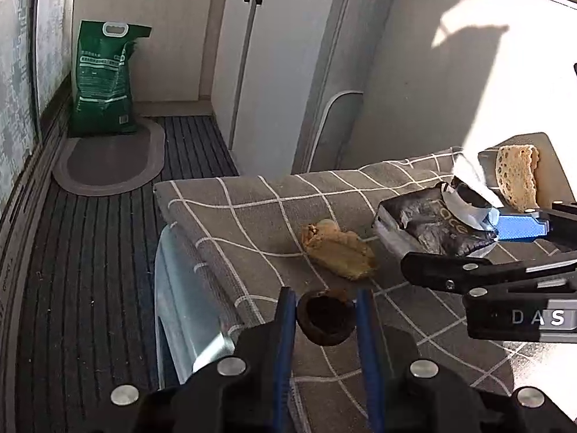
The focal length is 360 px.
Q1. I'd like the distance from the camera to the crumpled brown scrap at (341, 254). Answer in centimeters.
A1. Around 20.3 cm.

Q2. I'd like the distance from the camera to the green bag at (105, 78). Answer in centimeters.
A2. Around 101.6 cm.

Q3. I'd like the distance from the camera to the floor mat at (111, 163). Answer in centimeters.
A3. Around 98.3 cm.

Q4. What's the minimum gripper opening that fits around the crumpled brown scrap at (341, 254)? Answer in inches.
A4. I'd estimate 1.0 in.

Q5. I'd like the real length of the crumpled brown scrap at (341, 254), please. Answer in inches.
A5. Estimated 2.0 in.

